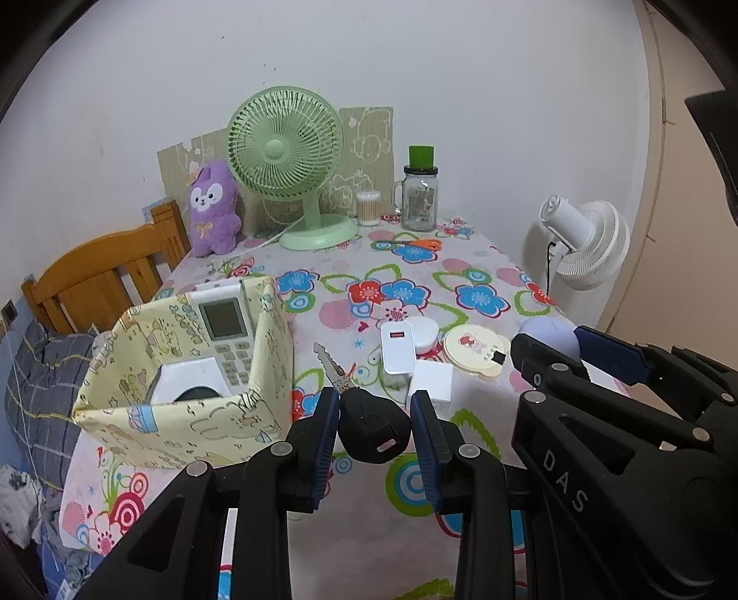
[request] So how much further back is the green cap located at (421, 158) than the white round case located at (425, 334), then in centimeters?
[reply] About 18.4 centimeters
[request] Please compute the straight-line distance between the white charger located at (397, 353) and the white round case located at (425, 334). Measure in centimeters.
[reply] About 8.3 centimeters
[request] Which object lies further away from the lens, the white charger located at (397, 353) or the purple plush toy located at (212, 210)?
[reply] The purple plush toy
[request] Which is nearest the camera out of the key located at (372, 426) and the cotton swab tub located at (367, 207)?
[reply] The key
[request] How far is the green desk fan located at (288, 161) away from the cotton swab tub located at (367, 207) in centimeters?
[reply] About 24.6 centimeters
